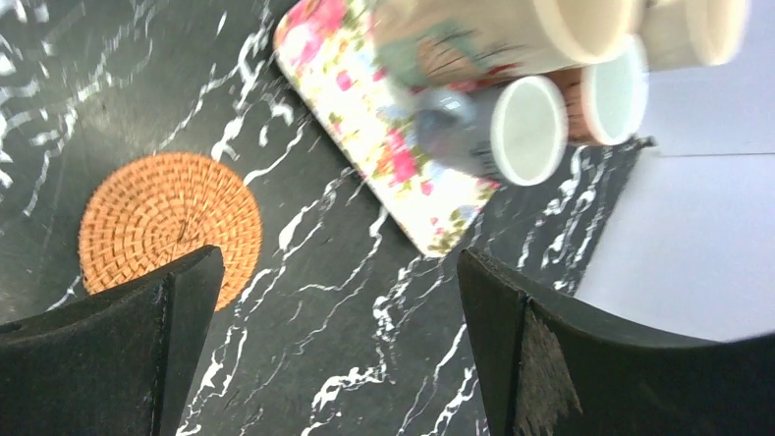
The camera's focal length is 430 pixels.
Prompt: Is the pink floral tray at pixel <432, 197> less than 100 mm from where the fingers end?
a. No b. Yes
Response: a

